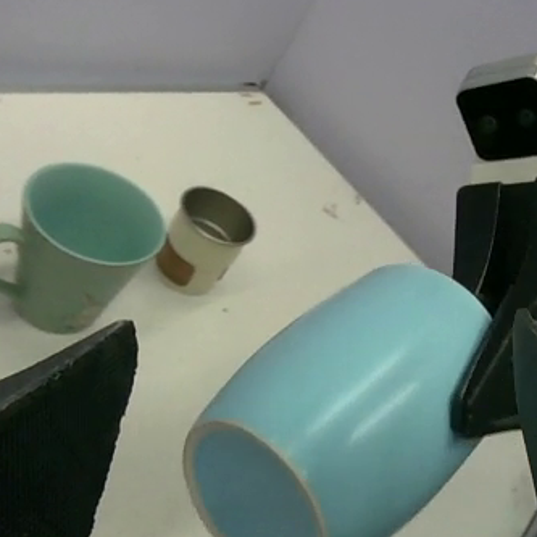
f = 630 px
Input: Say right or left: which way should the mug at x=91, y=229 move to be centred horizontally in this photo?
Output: right
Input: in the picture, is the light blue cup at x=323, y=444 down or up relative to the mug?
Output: down
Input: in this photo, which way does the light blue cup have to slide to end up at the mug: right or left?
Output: left
